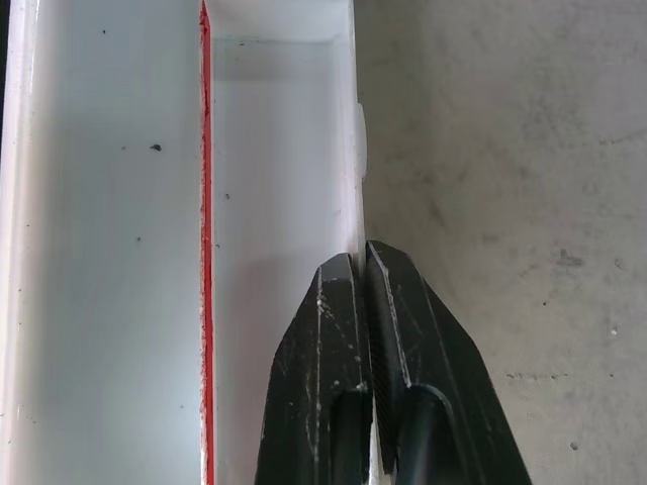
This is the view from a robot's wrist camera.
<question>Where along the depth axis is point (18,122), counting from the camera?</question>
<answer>9.5 cm</answer>
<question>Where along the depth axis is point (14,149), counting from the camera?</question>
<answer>9.4 cm</answer>
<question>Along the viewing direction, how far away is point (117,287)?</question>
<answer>9.5 cm</answer>
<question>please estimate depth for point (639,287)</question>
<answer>12.0 cm</answer>
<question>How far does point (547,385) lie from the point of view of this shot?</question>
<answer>11.2 cm</answer>
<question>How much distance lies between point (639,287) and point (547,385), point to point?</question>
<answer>4.3 cm</answer>
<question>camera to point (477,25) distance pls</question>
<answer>12.5 cm</answer>
